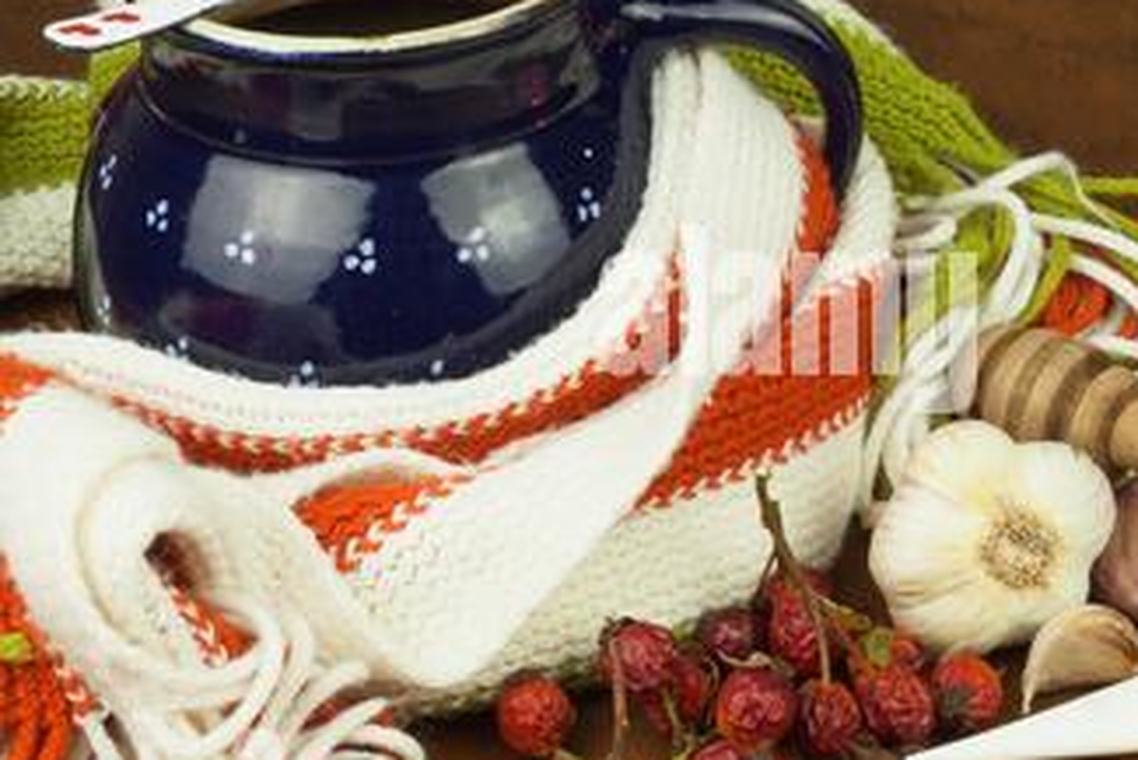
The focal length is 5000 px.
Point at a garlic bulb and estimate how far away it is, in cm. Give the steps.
Position in the image: (989, 537)
Edges: (887, 604), (1097, 467)
Size in pixels = √((1097 - 887)² + (604 - 467)²) = 251 px
Real size ≈ 4.6 cm
Depth = focal length · real size / size in pixels = 5000 · 4.6 / 251 = 91.6 cm
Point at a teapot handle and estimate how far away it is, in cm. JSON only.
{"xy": [751, 29], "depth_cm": 93.2}
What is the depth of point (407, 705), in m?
0.890
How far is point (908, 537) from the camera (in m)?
0.911
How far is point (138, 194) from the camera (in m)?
0.909
